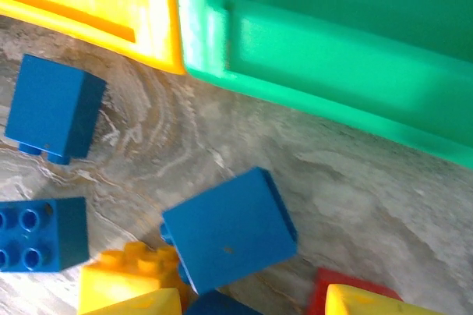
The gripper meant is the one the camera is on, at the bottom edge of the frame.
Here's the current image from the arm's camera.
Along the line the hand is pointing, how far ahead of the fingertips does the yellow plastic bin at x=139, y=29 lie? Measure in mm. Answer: It's 42 mm.
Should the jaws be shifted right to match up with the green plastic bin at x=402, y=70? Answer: yes
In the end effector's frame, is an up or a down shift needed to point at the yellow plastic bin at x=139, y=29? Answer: For pointing at the yellow plastic bin at x=139, y=29, the required vertical shift in gripper coordinates is up.
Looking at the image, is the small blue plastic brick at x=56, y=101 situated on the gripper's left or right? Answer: Confirmed: left.
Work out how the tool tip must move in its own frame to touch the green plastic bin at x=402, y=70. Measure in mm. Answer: Using the gripper's own axes, the move from the fingertips to the green plastic bin at x=402, y=70 is 41 mm to the right, 65 mm up and 19 mm forward.
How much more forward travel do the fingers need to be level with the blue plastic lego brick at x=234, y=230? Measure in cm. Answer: 1.7 cm.
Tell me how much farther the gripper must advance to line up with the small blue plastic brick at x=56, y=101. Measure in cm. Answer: I'd say 6.4 cm.
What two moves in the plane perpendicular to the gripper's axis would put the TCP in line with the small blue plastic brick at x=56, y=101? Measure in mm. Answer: It's 84 mm to the left and 49 mm up in the gripper's frame.
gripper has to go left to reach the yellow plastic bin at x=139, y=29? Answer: yes
